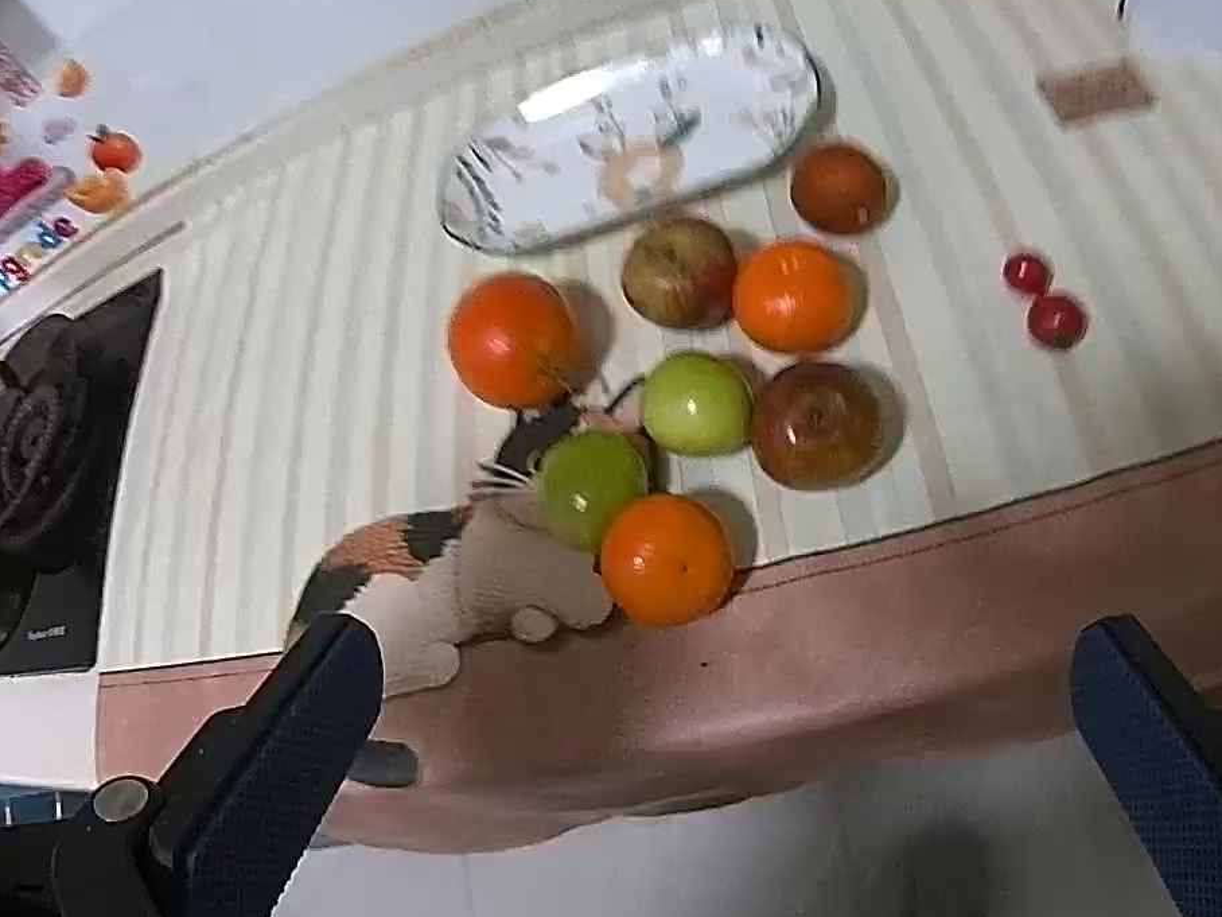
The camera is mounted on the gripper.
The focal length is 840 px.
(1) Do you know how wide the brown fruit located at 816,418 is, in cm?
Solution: Roughly 6.0cm.
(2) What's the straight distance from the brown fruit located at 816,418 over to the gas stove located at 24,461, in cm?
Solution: It's about 76.7cm.
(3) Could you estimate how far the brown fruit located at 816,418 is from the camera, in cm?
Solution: It's 37.4cm away.
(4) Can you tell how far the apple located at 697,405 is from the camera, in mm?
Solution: 403mm, roughly.
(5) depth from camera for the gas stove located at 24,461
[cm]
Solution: Around 60.3cm.
